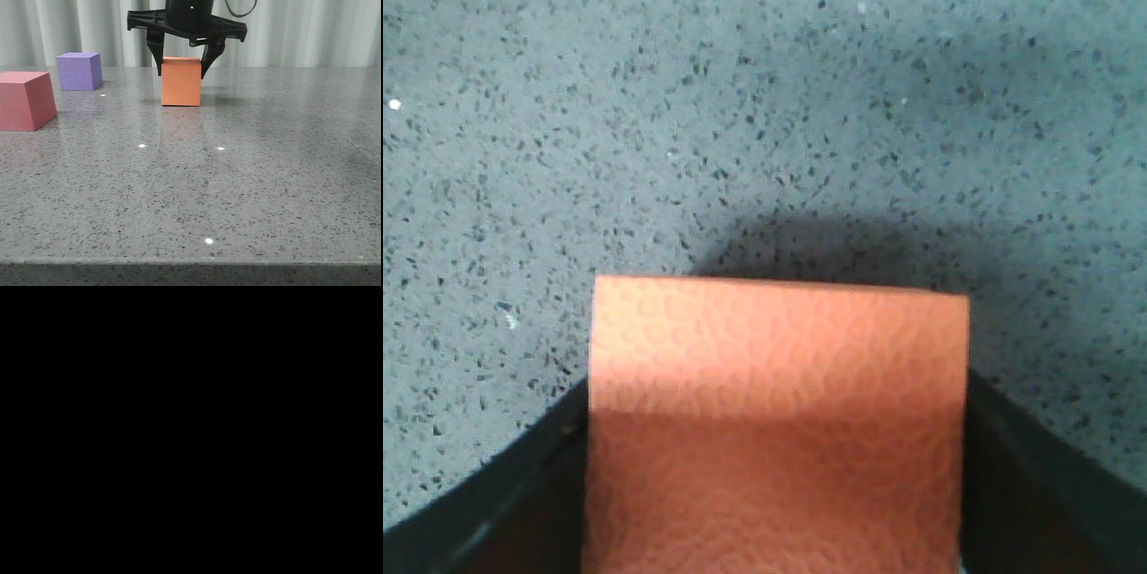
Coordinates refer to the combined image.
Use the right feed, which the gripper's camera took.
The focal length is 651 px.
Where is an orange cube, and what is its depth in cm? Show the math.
Location: (779, 429)
Edges: (589, 424), (962, 437)
Size in pixels = sqrt((962 - 589)^2 + (437 - 424)^2) = 373 px
Real size: about 5.4 cm
Distance = focal length * real size / size in pixels = 651 * 5.4 / 373 = 9.4 cm
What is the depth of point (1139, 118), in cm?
16.3
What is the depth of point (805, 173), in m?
0.171
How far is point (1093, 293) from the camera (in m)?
0.159
